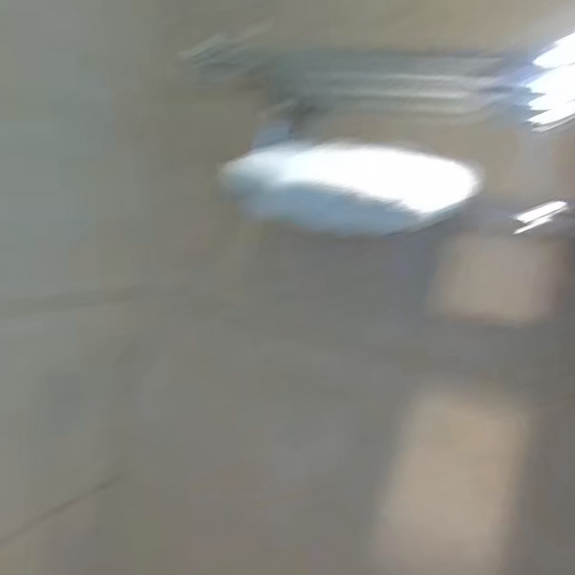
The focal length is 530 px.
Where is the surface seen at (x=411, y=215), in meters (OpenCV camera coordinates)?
(0.103, -0.060, 0.441)

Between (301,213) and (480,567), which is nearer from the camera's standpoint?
(301,213)

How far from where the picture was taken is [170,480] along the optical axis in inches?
40.99

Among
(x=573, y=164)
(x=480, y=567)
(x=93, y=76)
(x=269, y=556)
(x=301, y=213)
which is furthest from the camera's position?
(x=269, y=556)

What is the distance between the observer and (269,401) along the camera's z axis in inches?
41.82

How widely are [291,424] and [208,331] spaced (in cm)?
24.7

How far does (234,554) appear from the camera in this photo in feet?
3.350

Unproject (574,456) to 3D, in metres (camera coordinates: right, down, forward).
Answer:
(0.391, 0.230, 0.723)

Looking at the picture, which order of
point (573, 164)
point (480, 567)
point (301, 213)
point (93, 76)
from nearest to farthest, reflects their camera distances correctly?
point (301, 213) → point (573, 164) → point (93, 76) → point (480, 567)

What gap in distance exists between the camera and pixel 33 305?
88.4cm

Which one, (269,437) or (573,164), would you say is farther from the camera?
(269,437)

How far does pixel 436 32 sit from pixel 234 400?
0.762m

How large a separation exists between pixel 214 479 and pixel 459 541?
46.7cm

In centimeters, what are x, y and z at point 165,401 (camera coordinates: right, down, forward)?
(-24.5, 23.0, 106.9)

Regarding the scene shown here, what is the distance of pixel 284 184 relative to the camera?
0.463m

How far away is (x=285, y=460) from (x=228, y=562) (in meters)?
0.215

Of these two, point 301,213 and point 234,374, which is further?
point 234,374

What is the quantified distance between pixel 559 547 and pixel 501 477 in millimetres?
113

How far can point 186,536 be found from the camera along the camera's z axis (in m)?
1.020

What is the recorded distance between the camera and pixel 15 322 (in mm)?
859

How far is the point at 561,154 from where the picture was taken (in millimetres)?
650

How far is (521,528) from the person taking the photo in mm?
779

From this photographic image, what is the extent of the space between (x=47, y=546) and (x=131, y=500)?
0.494ft
